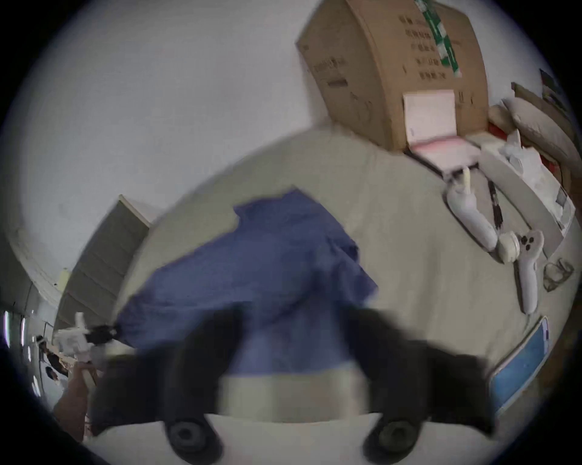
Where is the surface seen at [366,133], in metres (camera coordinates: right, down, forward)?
(0.247, -0.328, 0.472)

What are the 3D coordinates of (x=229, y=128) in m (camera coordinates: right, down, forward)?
(-0.330, -0.565, 0.785)

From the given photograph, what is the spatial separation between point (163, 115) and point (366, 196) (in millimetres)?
1083

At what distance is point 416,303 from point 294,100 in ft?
3.196

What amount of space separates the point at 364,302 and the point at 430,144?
1.493ft

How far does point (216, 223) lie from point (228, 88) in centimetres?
71.7

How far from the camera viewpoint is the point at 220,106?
27.13 inches

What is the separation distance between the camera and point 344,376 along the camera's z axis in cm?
13.0

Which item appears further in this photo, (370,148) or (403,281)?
(370,148)

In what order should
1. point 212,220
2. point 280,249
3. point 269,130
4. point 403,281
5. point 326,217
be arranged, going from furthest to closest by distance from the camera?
point 269,130 > point 212,220 > point 326,217 > point 280,249 > point 403,281

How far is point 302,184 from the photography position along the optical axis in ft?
1.439

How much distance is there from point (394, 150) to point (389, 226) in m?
0.269

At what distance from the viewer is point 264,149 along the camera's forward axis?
84.7 centimetres

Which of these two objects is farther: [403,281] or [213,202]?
[213,202]

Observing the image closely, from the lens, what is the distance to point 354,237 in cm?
27.1

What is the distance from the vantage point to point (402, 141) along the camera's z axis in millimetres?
353

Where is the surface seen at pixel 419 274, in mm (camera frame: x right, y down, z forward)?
(175, 57, 188)

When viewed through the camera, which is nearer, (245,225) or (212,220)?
(245,225)

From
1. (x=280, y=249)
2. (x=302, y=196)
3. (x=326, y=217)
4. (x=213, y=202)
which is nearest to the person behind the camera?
(x=280, y=249)

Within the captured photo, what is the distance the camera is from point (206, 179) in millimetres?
971

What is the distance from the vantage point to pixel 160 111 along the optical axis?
61.2 cm

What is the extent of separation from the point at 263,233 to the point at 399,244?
0.846 feet

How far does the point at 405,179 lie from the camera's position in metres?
0.303
